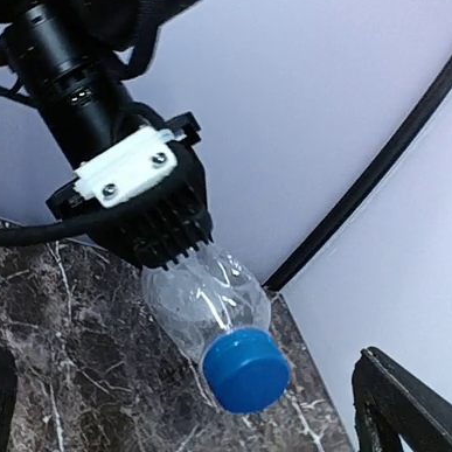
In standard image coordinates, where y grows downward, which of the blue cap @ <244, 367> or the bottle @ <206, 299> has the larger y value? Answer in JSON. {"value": "the blue cap"}
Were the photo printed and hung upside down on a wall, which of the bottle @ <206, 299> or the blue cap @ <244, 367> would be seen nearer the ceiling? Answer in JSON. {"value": "the blue cap"}
